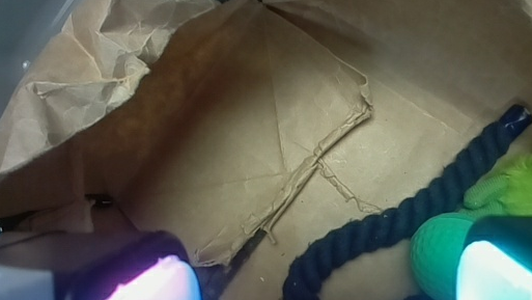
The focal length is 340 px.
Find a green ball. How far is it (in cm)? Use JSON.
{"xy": [437, 243], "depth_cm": 14.5}
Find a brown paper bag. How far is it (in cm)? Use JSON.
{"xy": [289, 113], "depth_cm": 19.6}
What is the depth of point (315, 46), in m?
0.198
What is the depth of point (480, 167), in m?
0.169
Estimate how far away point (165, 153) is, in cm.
20.2
